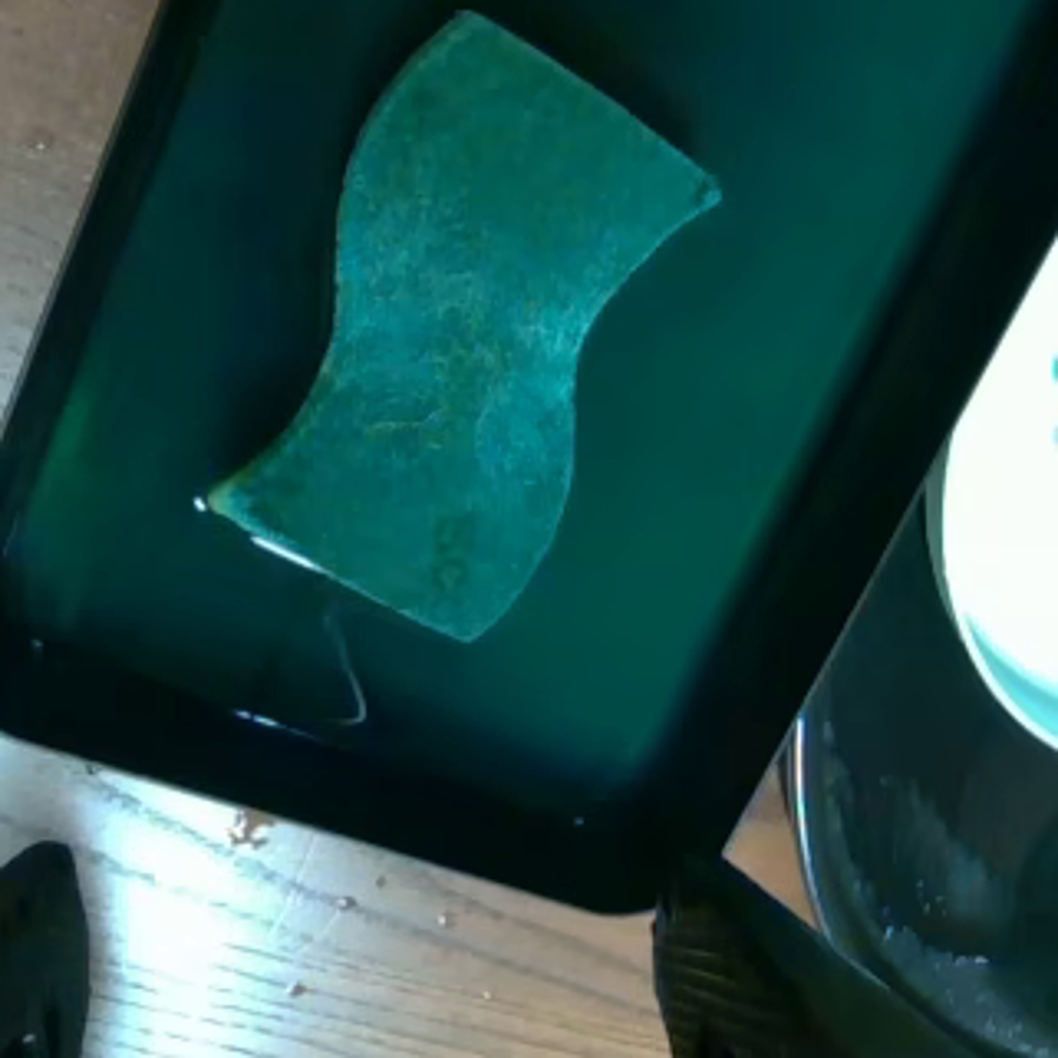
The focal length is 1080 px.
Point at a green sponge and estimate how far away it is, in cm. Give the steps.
Location: (515, 192)
Endpoints: (339, 580), (579, 81)
Size in pixels = √((579 - 339)² + (580 - 81)²) = 554 px
Physical size ≈ 11.4 cm
Depth = focal length × physical size / size in pixels = 1080 × 11.4 / 554 = 22.2 cm
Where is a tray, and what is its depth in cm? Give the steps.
Location: (881, 74)
Endpoints: (113, 144), (932, 457)
Size in pixels = √((932 - 113)² + (457 - 144)²) = 877 px
Physical size ≈ 19.4 cm
Depth = focal length × physical size / size in pixels = 1080 × 19.4 / 877 = 23.9 cm
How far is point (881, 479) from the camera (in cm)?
25.3
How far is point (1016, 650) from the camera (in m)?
0.295
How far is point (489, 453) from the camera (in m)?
0.233
